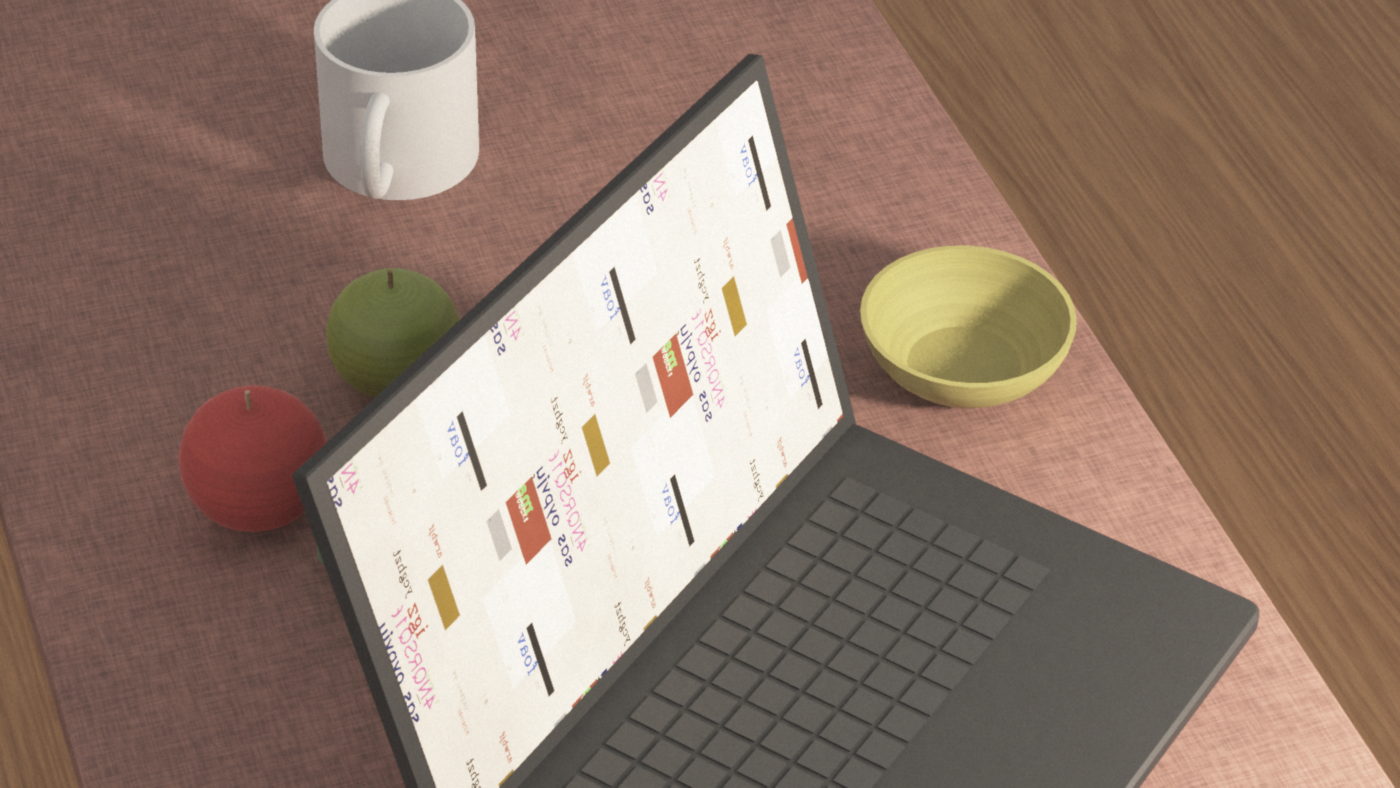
grip width for the bowl = 0.11 metres
the mug distance to camera = 1.78 metres
